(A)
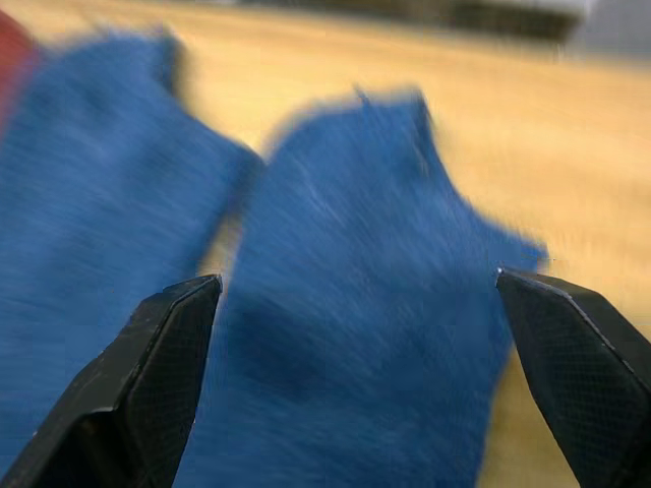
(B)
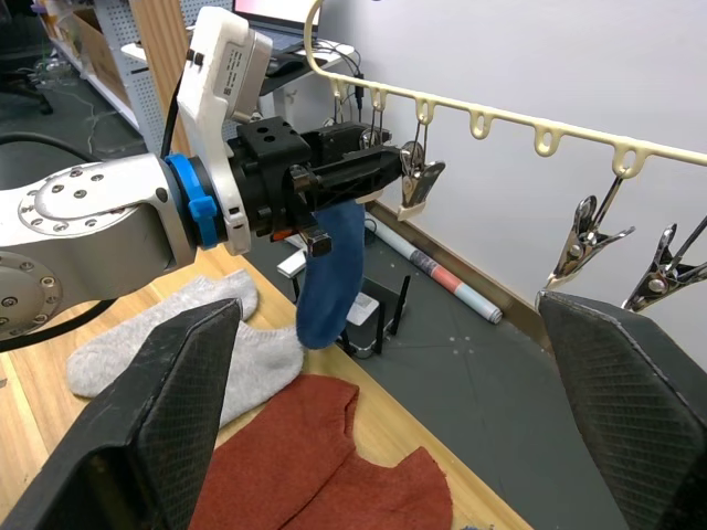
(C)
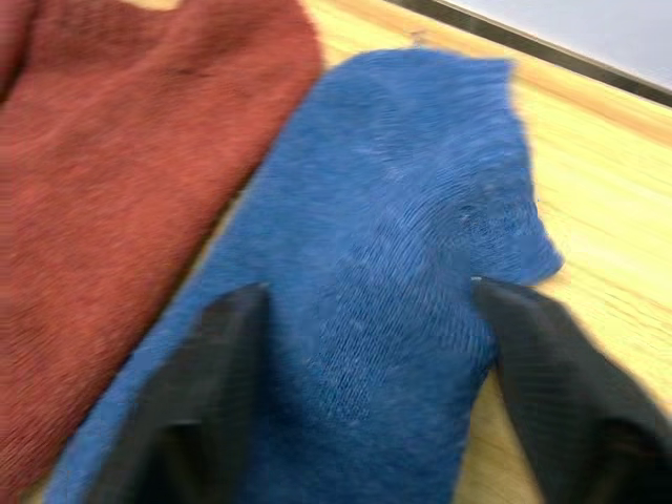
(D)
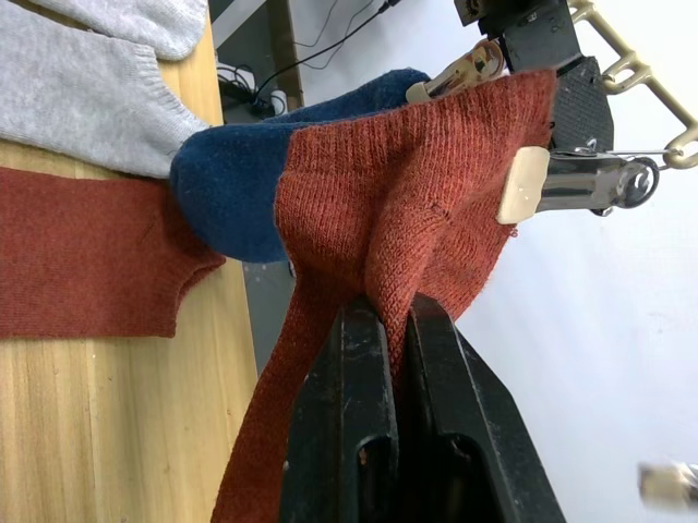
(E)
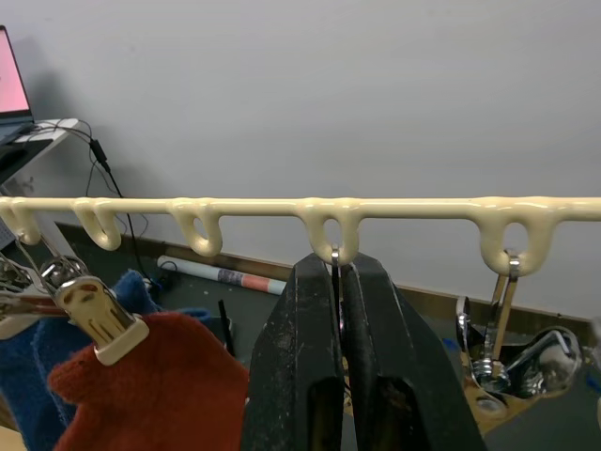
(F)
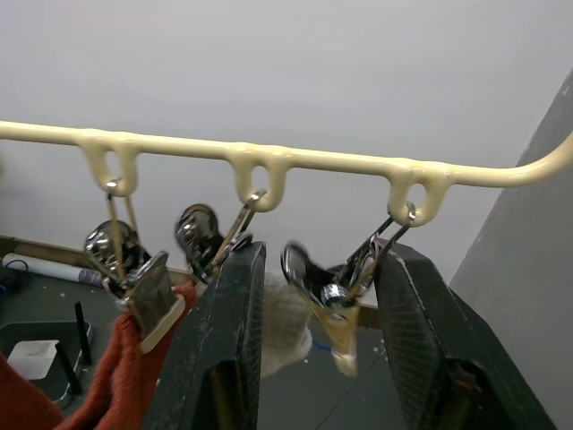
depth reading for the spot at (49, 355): 85 cm.
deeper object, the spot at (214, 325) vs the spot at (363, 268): The spot at (363, 268).
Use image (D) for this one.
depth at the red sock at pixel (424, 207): 9 cm.
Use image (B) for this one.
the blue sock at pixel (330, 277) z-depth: 35 cm.
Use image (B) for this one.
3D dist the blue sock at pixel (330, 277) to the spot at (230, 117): 17 cm.
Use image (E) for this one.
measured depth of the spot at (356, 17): 71 cm.
